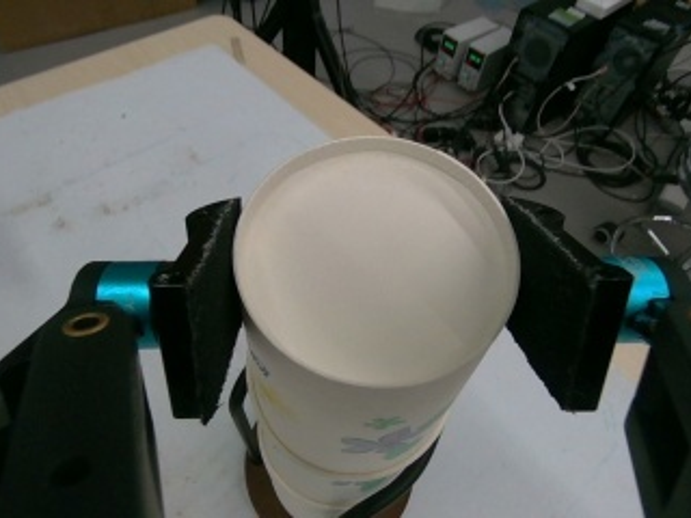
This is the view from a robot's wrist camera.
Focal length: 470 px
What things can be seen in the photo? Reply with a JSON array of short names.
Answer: ["paper cups", "gripper", "table", "cables", "boxes with green displays"]
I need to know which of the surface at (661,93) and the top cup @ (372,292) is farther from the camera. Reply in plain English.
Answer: The surface at (661,93) is farther.
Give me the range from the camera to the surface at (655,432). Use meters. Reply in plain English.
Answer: Close to 0.07 m.
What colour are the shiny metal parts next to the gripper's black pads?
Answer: Bright blue
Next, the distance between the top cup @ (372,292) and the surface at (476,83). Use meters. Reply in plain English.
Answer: ~1.75 m
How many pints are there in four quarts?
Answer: Eight pints
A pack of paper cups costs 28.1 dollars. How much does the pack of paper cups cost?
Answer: The pack of paper cups costs 28.1 dollars.
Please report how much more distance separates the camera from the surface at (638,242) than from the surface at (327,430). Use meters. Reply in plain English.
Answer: Roughly 1.19 m farther from the camera.
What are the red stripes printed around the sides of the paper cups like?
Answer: The cups don't have red stripes; they have a pastel flower pattern.
